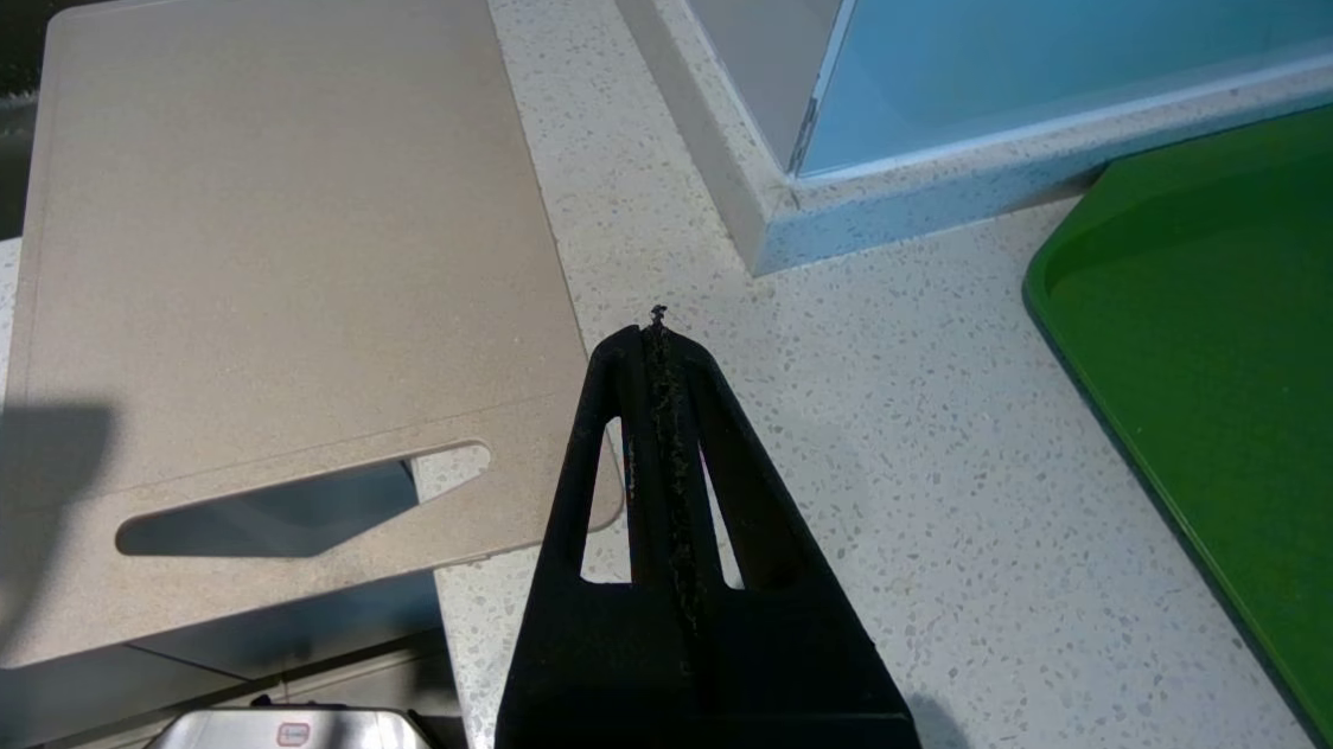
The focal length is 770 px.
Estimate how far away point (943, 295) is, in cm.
36.6
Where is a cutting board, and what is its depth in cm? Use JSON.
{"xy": [266, 260], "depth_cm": 37.8}
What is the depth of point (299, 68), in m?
0.442
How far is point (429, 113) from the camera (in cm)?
42.3
